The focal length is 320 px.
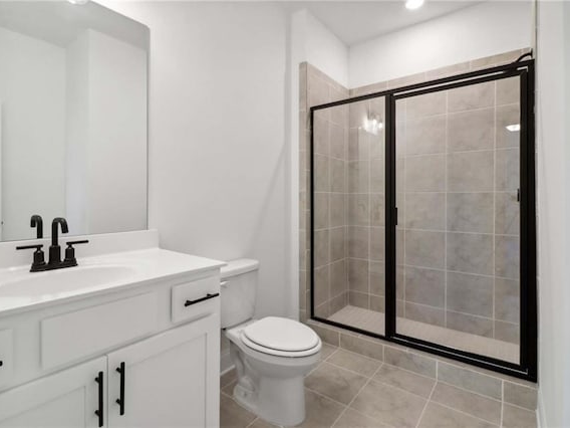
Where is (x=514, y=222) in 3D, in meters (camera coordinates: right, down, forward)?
(1.61, 0.06, 2.27)

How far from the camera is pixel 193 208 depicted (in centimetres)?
177

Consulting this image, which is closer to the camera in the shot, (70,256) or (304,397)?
(70,256)

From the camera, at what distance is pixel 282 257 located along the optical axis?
2408mm

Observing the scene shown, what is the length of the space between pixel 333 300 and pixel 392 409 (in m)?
1.12

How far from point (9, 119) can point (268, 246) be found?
1.55 meters

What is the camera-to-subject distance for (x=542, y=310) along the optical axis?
1.47 m

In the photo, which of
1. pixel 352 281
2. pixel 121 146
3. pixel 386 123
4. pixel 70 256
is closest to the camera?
pixel 70 256

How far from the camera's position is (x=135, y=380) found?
3.30ft

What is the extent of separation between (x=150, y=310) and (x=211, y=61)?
146 centimetres

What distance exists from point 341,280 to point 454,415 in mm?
1347

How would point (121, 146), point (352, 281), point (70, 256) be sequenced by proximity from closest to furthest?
1. point (70, 256)
2. point (121, 146)
3. point (352, 281)

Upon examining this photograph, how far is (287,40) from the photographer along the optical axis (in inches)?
96.2

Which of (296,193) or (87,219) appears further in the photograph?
(296,193)

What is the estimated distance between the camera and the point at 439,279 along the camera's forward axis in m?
2.58

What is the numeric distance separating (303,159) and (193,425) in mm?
1821

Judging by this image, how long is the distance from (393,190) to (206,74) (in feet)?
4.66

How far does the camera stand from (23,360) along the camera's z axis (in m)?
0.77

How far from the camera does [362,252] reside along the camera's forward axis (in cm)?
286

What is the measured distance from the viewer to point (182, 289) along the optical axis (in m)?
1.11

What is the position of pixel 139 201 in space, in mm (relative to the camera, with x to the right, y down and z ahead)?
(-703, -61, 1523)

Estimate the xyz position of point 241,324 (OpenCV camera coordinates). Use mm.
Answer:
(-249, 622, 1796)

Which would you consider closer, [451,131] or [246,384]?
[246,384]
